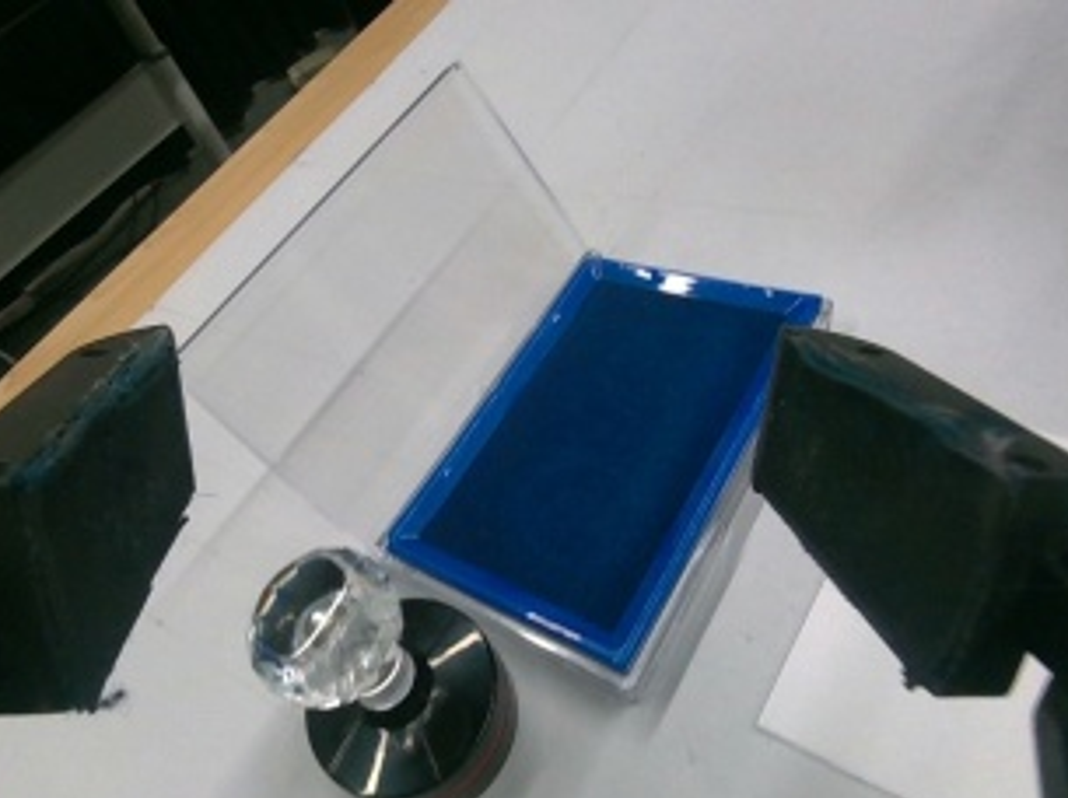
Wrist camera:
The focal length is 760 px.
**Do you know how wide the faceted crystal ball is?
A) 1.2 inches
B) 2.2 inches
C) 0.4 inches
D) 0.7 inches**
A)

